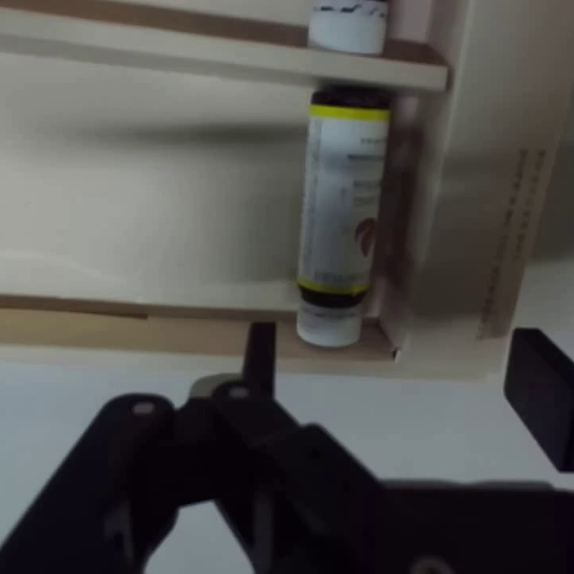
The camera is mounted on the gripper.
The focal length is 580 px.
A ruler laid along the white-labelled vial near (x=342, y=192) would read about 7.8 cm.
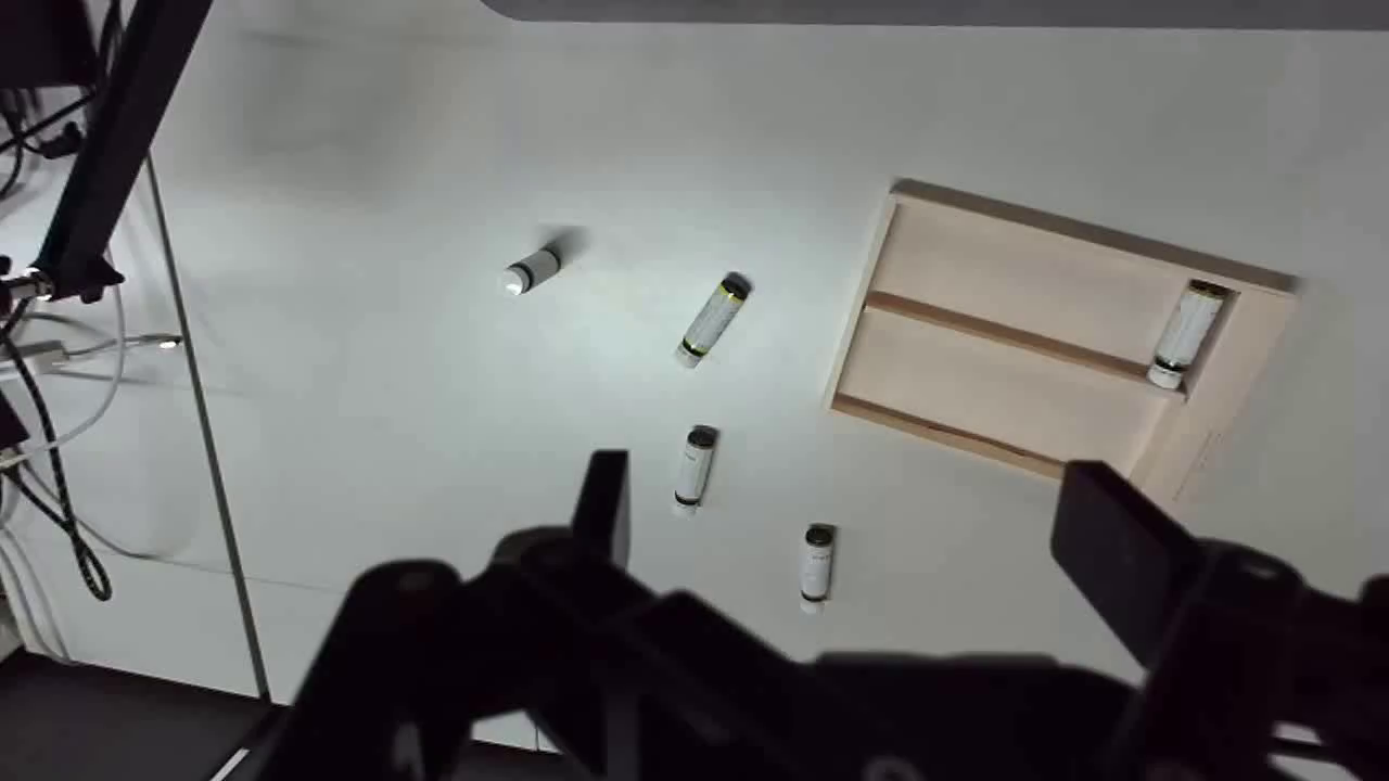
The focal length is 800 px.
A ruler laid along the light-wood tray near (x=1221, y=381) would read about 28.7 cm.
